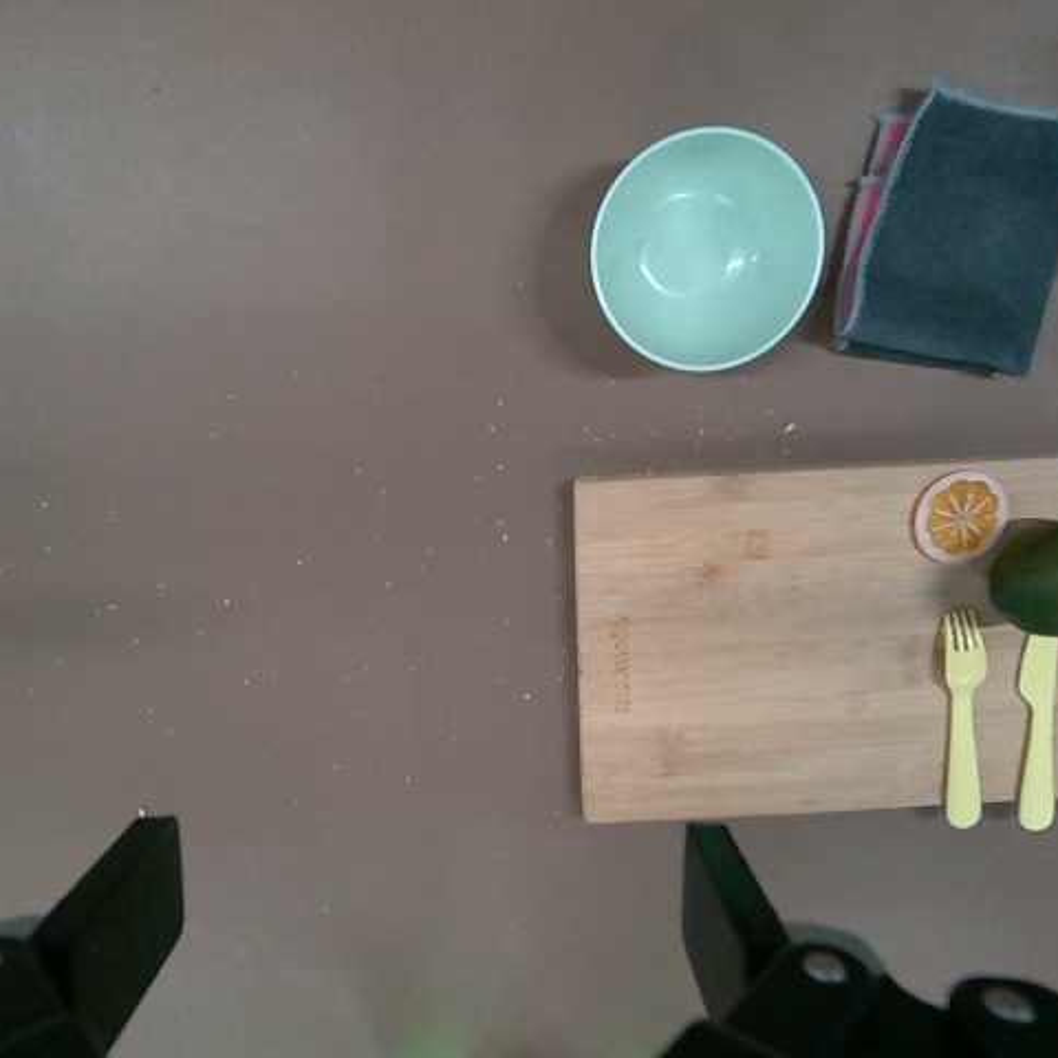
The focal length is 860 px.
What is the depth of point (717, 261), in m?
0.473
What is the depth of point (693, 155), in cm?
43.3
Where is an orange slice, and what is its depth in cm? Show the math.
Position in the image: (964, 508)
Edges: (913, 516), (1008, 516)
Size in the image = 1008 − 913 = 95 px
Real size ≈ 5.8 cm
Distance from the camera = focal length × real size / size in the image = 860 × 5.8 / 95 = 52.5 cm
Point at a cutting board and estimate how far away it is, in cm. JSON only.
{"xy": [759, 607], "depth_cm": 53.0}
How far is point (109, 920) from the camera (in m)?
0.122
